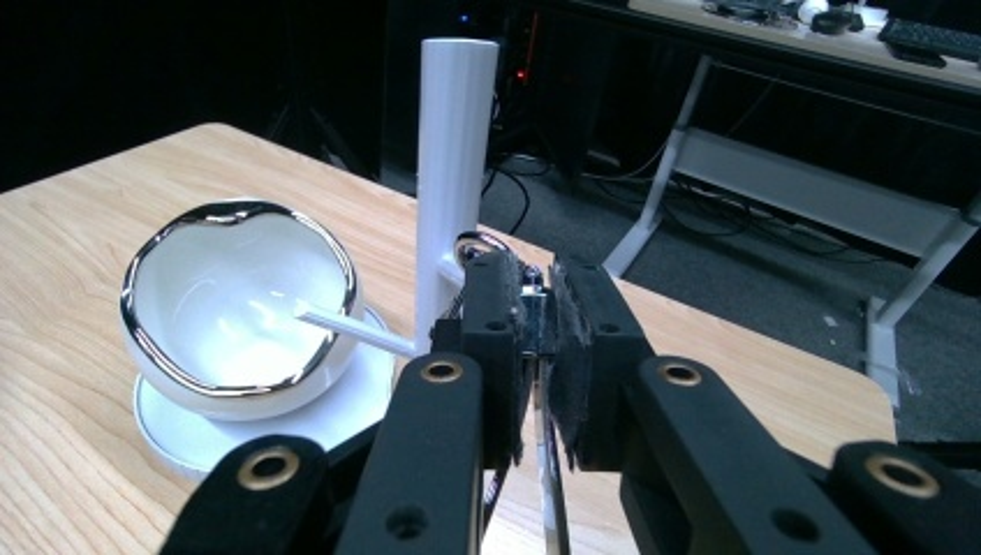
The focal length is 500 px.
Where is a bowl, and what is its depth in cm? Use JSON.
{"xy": [244, 260], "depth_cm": 33.1}
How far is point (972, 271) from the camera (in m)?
1.64
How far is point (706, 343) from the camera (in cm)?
42.9
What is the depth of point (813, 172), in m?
1.37
